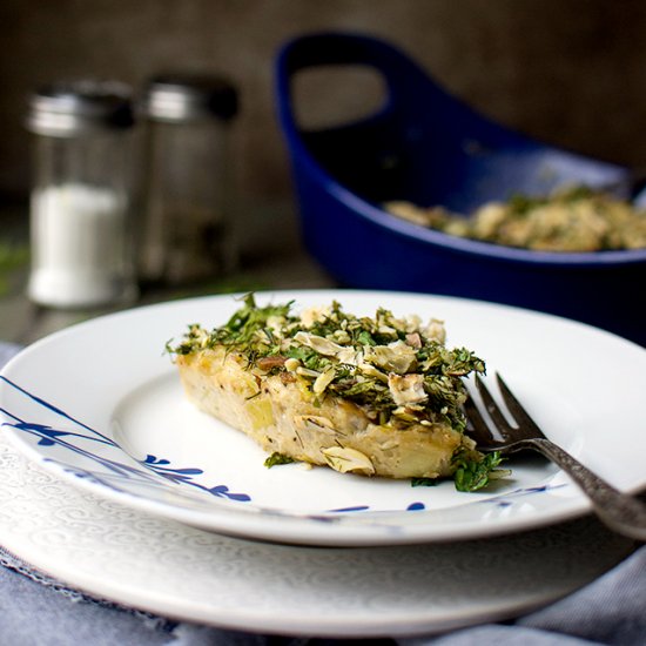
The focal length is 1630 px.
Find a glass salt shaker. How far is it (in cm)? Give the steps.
Location: (81, 196)
Endpoints: (81, 81), (81, 307)
Apparent size = 307 − 81 = 226 px
Physical size ≈ 10.2 cm
Distance = focal length × physical size ÷ apparent size = 1630 × 10.2 ÷ 226 = 73.6 cm
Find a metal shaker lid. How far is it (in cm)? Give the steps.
Location: (80, 107)
Endpoints: (28, 114), (130, 102)
Apparent size = √((130 − 28)² + (114 − 102)²) = 103 px
Physical size ≈ 4.5 cm
Distance = focal length × physical size ÷ apparent size = 1630 × 4.5 ÷ 103 = 71.2 cm
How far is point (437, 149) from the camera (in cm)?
79.5
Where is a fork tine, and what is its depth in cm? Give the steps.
Location: (518, 409)
Endpoints: (496, 372), (538, 436)
Apparent size = √((538 − 496)² + (436 − 372)²) = 77 px
Physical size ≈ 2.4 cm
Distance = focal length × physical size ÷ apparent size = 1630 × 2.4 ÷ 77 = 50.8 cm
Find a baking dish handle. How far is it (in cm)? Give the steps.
Location: (349, 54)
Endpoints: (277, 65), (424, 72)
Apparent size = √((424 − 277)² + (72 − 65)²) = 147 px
Physical size ≈ 7.0 cm
Distance = focal length × physical size ÷ apparent size = 1630 × 7.0 ÷ 147 = 77.6 cm
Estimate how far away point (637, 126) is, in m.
0.94
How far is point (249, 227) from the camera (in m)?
0.89
